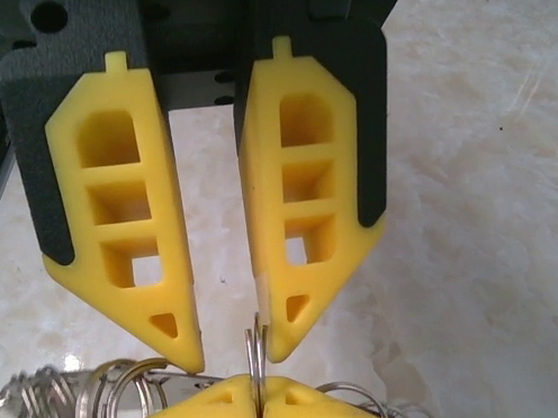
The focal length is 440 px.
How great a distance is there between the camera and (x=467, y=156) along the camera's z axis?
401 mm

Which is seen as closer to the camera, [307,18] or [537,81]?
[307,18]

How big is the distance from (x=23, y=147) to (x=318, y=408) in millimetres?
70

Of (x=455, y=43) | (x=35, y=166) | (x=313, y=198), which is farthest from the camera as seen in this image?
(x=455, y=43)

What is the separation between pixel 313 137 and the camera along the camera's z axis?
97 mm

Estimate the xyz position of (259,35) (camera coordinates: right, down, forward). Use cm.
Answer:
(-0.4, -3.2, 8.4)

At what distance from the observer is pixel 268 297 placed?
0.301ft

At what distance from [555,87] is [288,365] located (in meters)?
0.425

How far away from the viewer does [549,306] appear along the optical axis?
0.981 feet

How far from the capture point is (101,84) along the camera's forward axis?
0.263 feet

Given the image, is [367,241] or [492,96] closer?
[367,241]

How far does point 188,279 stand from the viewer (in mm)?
89

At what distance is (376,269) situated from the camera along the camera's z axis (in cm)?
31.4

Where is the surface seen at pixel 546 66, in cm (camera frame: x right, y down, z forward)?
(29.8, -15.8, 51.2)

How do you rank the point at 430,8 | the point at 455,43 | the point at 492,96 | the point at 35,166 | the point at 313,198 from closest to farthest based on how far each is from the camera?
the point at 35,166
the point at 313,198
the point at 492,96
the point at 455,43
the point at 430,8

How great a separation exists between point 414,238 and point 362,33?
268mm

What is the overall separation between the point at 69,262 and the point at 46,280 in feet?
0.815

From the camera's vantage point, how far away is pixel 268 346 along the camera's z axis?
9.4 cm

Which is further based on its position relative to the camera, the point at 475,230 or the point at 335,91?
the point at 475,230

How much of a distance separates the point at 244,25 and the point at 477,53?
1.680 ft

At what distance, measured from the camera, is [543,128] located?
1.420 feet

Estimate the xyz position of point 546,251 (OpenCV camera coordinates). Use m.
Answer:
(0.197, 0.031, 0.331)
